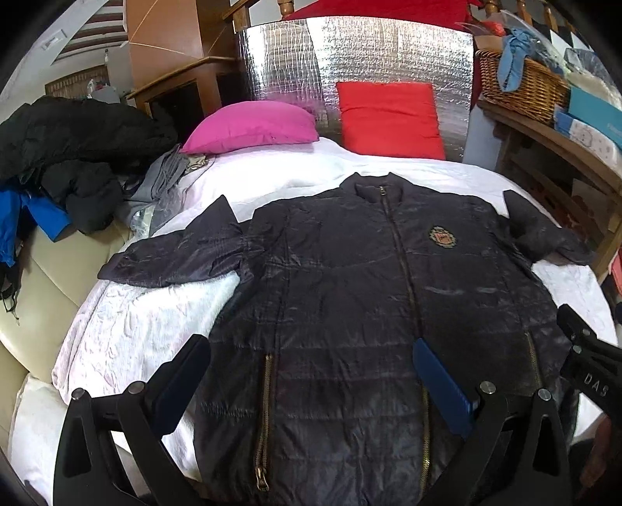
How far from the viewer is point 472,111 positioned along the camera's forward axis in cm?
73.2

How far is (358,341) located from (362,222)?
222 mm

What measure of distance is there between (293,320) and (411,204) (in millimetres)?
322

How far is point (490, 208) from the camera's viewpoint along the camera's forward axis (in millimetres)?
383

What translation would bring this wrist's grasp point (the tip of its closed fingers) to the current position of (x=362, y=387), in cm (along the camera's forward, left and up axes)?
(8.2, -5.4, -8.7)

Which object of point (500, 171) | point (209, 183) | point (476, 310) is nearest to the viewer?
point (476, 310)

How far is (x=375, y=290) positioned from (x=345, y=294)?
39mm

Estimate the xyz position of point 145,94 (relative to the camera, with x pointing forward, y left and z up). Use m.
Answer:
(0.635, 0.702, 0.736)

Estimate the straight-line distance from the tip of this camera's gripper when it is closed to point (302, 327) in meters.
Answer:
0.148

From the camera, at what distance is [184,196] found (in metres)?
0.632

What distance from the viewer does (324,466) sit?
166mm

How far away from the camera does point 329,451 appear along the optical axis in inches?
6.87

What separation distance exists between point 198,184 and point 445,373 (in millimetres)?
735

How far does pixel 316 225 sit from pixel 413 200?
21.1 cm

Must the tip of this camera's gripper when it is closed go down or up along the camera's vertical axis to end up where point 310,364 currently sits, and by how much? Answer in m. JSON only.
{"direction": "down", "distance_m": 0.070}

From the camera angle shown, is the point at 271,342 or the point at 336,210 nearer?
the point at 271,342

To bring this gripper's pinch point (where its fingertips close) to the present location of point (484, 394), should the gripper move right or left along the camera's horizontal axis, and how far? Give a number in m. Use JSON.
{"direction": "right", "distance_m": 0.062}

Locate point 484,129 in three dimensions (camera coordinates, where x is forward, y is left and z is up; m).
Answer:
(0.771, -0.842, 0.654)

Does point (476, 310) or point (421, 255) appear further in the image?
point (421, 255)

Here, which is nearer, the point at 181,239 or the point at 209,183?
the point at 181,239

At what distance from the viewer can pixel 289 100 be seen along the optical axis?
0.860m

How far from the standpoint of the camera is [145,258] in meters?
0.431

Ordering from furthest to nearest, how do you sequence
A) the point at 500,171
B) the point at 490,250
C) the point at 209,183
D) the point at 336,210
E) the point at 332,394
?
the point at 500,171
the point at 209,183
the point at 336,210
the point at 490,250
the point at 332,394

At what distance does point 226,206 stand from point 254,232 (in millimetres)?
86

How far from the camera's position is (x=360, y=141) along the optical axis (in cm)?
75.2

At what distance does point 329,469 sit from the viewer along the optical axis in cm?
16.2

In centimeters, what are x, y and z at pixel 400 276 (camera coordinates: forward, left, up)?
(30.6, -12.4, -1.4)
